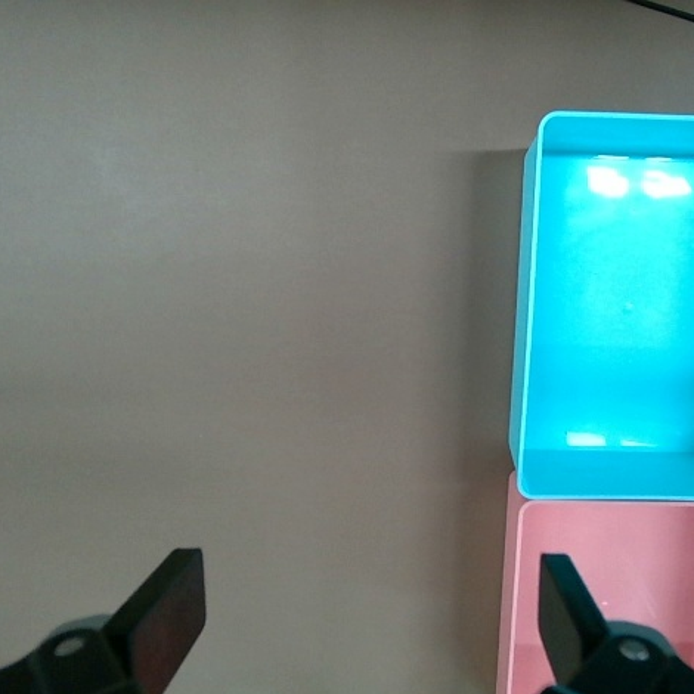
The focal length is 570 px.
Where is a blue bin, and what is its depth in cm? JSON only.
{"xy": [671, 251], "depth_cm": 56.0}
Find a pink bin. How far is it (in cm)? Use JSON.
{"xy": [687, 569], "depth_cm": 61.4}
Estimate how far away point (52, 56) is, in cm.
52.3
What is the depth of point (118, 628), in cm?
11.4
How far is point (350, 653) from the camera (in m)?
0.633
